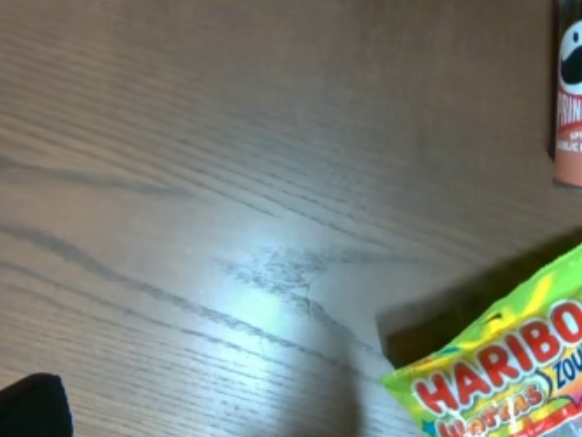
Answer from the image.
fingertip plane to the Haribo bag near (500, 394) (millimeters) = 173
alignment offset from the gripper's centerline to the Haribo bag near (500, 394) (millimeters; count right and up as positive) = (102, -168)
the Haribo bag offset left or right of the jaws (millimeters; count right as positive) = 102
